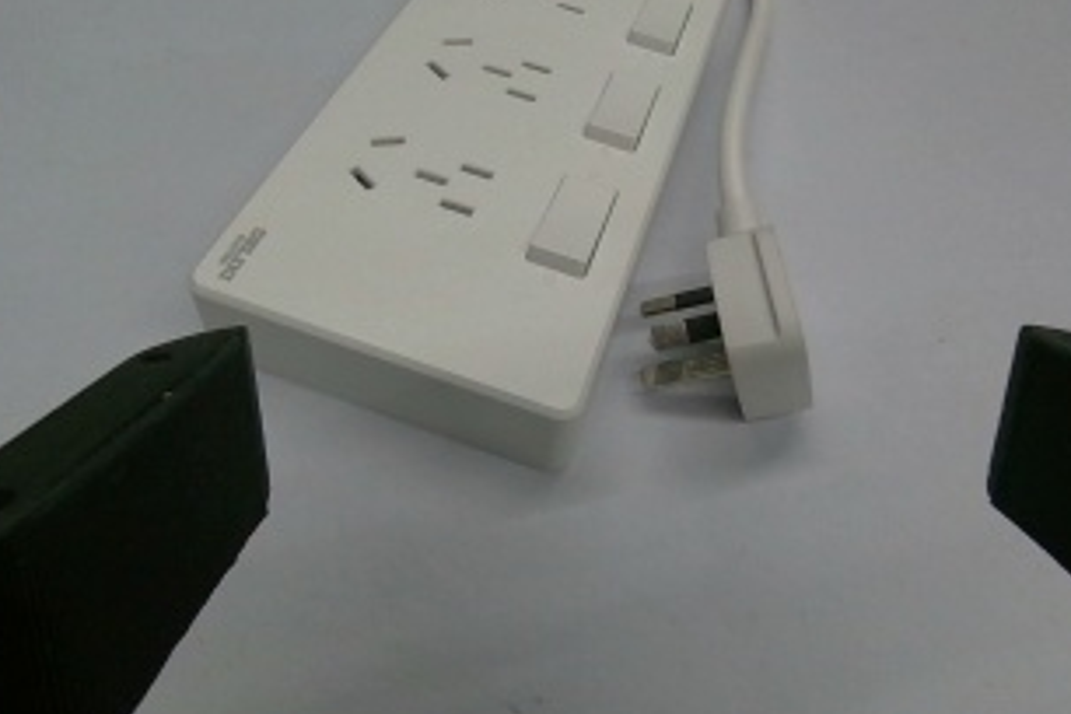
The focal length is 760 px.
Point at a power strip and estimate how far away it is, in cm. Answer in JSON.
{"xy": [421, 264], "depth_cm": 16.4}
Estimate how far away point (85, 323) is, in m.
0.17
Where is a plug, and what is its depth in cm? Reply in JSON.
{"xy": [750, 334], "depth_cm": 15.6}
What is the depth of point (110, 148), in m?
0.20
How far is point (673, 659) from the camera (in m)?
0.15
